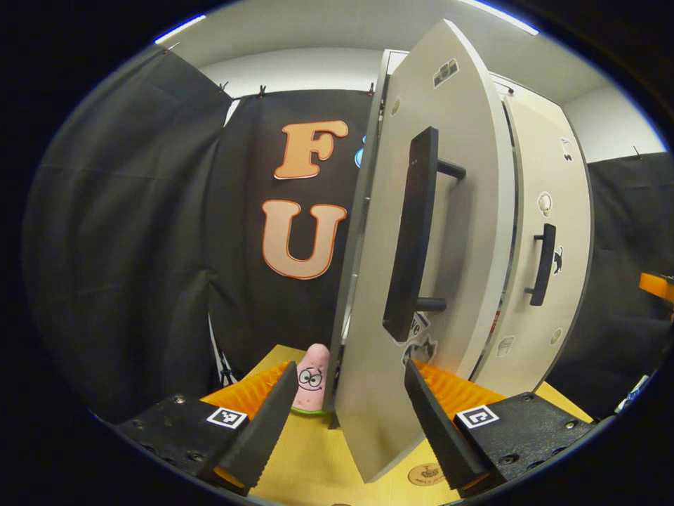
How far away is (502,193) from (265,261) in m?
0.83

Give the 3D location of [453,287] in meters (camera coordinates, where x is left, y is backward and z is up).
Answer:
(-0.074, -0.127, -0.025)

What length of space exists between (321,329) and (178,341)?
0.58 m

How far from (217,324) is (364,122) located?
113.5 cm

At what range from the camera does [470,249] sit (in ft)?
0.39

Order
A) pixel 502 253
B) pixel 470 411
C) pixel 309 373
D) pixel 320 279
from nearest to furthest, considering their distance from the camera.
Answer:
1. pixel 470 411
2. pixel 502 253
3. pixel 309 373
4. pixel 320 279

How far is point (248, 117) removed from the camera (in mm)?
843

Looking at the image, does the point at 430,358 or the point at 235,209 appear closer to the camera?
the point at 430,358

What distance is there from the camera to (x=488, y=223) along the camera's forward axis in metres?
0.10

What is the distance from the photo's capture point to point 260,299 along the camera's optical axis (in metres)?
0.85

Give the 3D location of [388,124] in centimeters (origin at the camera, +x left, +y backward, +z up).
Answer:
(-7.9, -30.1, 23.8)

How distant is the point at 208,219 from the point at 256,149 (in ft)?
1.28

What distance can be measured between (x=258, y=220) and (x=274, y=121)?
0.54 m

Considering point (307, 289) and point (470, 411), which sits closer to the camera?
point (470, 411)

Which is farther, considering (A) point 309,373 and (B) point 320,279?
(B) point 320,279

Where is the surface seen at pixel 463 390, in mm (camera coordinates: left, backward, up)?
(-65, -84, -83)

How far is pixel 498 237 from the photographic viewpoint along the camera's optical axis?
9.8cm

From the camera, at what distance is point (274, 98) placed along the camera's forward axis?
0.84 metres

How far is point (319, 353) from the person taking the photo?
0.47m

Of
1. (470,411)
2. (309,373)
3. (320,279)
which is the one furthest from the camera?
(320,279)

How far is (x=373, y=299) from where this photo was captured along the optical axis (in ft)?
0.89

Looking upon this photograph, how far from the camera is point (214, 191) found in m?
0.79

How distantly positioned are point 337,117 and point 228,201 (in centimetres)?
60.2
